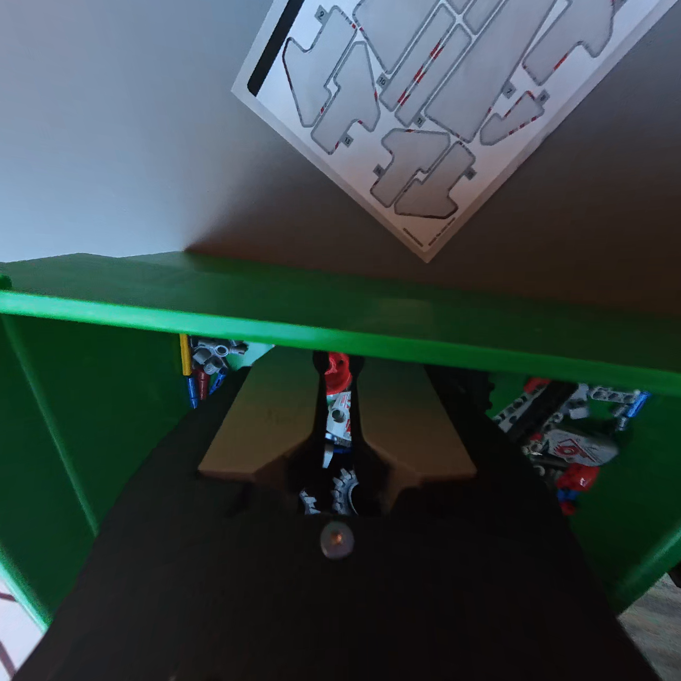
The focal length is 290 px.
[request] distance from camera to the spot at <603, 238>? Use a full sentence.
[reply] The depth of the spot at <603, 238> is 132 millimetres.
[request] Does the spot at <212, 413> or the spot at <57, 309> sit farther from the camera? Use a full sentence.
[reply] From the camera's viewpoint, the farther of the spot at <212, 413> and the spot at <57, 309> is the spot at <212, 413>.
[request] What's the z-distance of the spot at <323, 72> from the camera? Use a full sentence.
[reply] By my estimate, the spot at <323, 72> is 113 millimetres from the camera.
[request] Find the distance between the spot at <109, 68> and the camera. Use a full sentence.
[reply] From the viewpoint of this photo, the spot at <109, 68> is 117 millimetres away.
[request] Need depth of the spot at <89, 23> from the camera. Use a full sentence.
[reply] The spot at <89, 23> sits 111 millimetres from the camera.
[request] How much distance lies between the spot at <89, 23> and the spot at <17, 75>, point to point? Use a full sentence.
[reply] A straight line from the spot at <89, 23> to the spot at <17, 75> would be 40 millimetres long.
